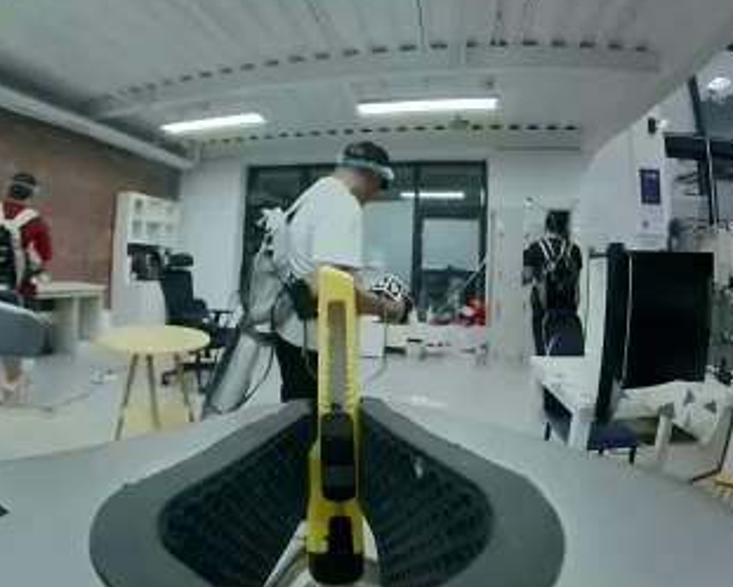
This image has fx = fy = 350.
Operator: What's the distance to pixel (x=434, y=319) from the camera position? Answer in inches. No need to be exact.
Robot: Around 180 in
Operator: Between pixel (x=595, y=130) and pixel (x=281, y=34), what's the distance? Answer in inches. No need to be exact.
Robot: Around 146 in
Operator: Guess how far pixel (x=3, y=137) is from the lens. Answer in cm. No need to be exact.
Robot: Around 228 cm
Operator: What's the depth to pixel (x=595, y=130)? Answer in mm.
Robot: Around 3647 mm
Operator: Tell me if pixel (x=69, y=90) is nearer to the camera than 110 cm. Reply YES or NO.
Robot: NO
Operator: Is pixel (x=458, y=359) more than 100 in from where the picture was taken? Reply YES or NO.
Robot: YES
